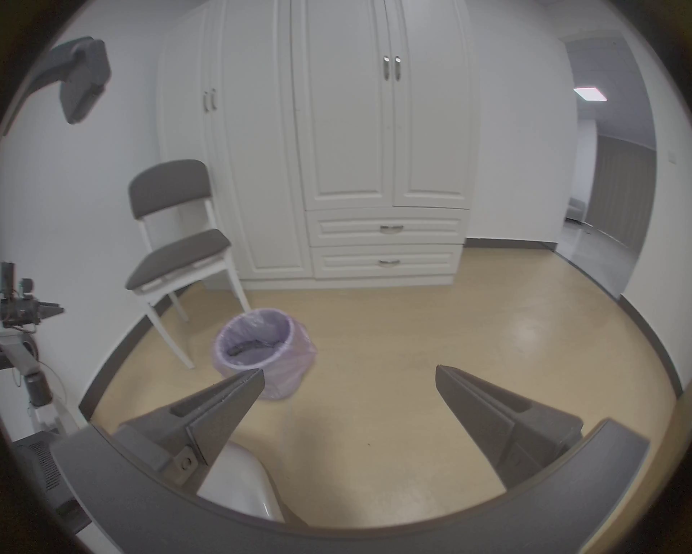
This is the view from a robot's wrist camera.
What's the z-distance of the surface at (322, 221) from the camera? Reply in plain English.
It's roughly 33.2 inches from the lens.
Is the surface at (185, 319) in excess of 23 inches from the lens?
Yep.
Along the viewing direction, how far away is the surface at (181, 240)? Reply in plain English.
Roughly 26.2 inches.
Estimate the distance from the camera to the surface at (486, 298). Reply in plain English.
That's 35.0 inches.
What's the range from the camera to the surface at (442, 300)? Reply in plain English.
35.7 inches, roughly.
